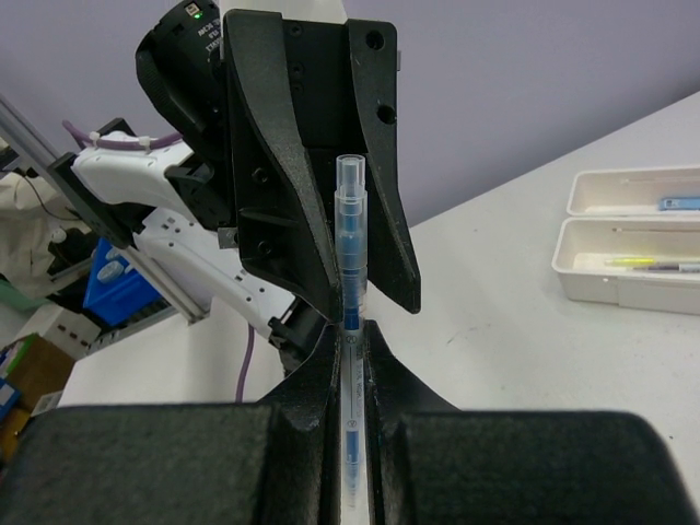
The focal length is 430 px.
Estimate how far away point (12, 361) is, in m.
2.067
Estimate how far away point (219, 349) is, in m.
0.733
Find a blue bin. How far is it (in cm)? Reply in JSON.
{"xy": [117, 300], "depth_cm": 99.3}
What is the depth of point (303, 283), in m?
0.151
